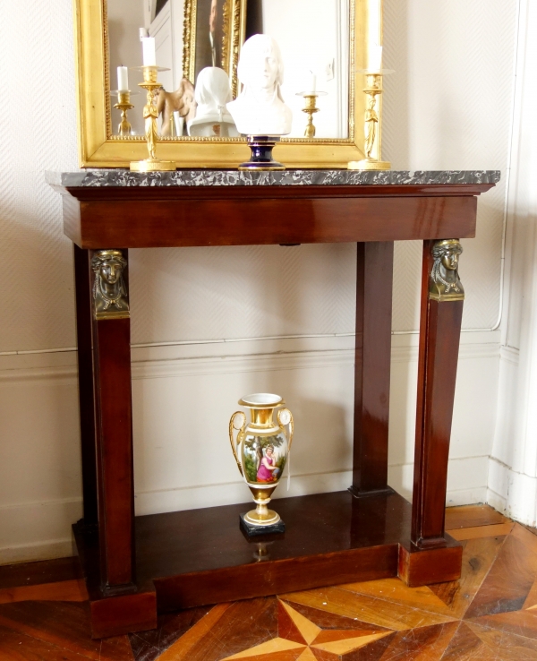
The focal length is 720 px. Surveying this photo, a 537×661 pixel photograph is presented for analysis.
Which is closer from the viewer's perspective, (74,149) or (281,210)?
(281,210)

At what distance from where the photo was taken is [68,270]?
1.94 m

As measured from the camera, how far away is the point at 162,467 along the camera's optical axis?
210 centimetres

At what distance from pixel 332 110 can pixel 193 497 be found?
3.88 ft

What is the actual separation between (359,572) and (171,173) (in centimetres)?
113

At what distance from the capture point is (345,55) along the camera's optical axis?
199 centimetres

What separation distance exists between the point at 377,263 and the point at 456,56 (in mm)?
680

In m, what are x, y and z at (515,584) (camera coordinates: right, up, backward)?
(0.65, -0.67, -1.90)

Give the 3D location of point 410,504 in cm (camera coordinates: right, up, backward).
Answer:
(42, -51, -212)

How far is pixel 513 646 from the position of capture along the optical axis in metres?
1.63

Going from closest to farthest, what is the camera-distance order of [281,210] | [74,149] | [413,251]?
[281,210]
[74,149]
[413,251]

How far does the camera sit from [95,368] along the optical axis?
1.55m

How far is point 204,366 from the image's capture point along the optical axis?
2086 mm

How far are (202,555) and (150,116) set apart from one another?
1072 millimetres

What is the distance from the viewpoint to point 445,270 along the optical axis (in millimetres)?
1714

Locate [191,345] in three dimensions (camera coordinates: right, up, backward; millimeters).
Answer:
(-219, -42, -2064)

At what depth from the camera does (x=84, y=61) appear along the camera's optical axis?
70.4 inches

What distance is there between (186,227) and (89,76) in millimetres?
571

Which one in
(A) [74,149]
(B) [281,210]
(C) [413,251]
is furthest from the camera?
(C) [413,251]

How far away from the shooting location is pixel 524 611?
69.9 inches

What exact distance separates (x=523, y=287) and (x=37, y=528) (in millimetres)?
1618

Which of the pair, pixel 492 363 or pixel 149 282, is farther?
pixel 492 363

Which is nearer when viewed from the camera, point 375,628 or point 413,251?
point 375,628
